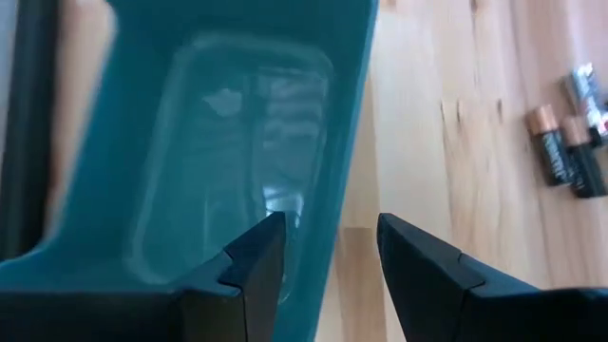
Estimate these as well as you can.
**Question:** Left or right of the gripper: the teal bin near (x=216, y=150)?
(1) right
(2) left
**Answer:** 2

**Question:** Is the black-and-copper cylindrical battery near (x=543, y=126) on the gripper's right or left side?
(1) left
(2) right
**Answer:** 2

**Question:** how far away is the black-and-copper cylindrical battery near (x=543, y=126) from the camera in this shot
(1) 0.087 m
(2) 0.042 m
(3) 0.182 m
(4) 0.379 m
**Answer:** 3

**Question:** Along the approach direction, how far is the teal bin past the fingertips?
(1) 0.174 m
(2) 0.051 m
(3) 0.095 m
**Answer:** 3

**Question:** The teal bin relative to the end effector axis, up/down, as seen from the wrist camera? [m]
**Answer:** up: 0.002 m

